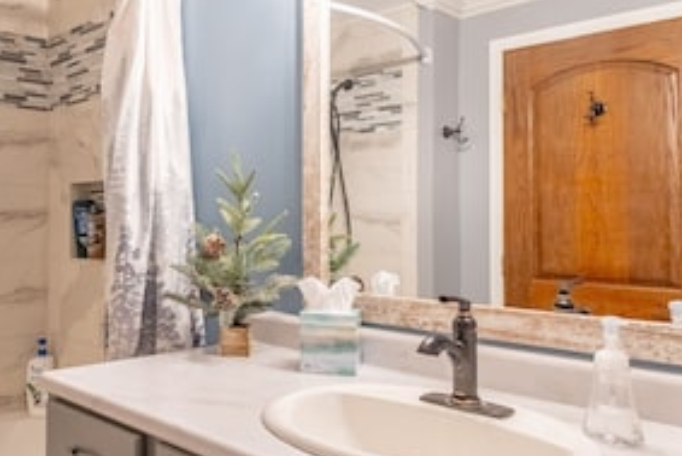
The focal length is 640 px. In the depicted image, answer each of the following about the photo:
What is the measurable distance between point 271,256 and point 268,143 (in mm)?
346

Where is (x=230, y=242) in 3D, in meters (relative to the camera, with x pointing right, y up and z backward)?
(-0.32, -0.04, -1.81)

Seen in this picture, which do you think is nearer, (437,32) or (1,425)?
(437,32)

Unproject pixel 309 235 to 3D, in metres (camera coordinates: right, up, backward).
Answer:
(-0.09, -0.02, -1.69)

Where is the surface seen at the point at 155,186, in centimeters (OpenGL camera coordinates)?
(-53, 12, -177)

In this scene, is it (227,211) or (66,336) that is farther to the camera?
(66,336)

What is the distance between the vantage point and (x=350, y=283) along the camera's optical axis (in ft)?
4.89

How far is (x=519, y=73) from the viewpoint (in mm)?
1375

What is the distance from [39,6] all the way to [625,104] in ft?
7.29

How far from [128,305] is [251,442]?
877 mm

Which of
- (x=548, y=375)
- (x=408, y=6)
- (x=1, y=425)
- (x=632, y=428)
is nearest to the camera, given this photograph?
(x=632, y=428)

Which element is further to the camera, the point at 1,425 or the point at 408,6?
the point at 1,425

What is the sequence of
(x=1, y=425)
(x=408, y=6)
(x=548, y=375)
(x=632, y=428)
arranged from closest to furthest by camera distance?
(x=632, y=428) < (x=548, y=375) < (x=408, y=6) < (x=1, y=425)

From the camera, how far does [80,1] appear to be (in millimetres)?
2378

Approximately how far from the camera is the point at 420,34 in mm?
1505

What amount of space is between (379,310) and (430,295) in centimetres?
13

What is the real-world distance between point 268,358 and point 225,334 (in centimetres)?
12

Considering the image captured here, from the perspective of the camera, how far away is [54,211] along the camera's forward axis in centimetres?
247

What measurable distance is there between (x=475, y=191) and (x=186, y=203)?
83cm

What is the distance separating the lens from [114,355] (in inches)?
66.6

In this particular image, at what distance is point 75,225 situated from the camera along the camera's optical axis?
2.36 meters

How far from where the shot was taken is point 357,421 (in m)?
1.26

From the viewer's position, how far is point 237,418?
3.52ft
